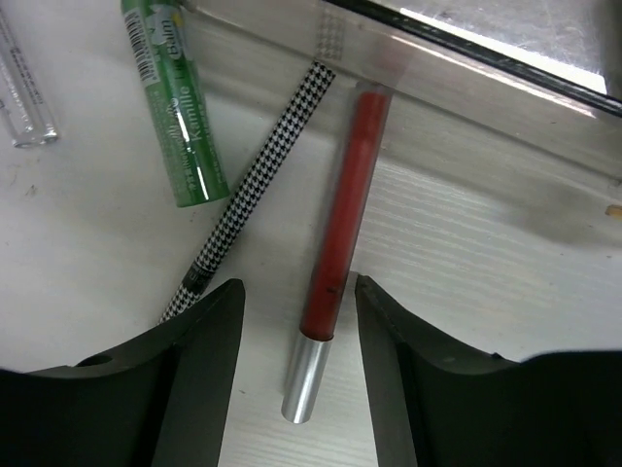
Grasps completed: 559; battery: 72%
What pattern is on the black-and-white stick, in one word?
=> Houndstooth
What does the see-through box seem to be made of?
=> Clear plastic
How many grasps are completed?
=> 559 grasps
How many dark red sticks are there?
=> There is one dark red stick.
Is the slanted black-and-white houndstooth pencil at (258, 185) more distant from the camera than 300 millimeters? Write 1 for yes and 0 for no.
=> 0
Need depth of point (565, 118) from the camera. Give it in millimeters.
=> It's roughly 133 millimeters from the lens.
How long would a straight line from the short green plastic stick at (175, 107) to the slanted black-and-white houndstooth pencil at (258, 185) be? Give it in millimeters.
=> They're about 38 millimeters apart.
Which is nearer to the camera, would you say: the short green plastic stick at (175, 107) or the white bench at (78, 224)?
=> That would be the short green plastic stick.
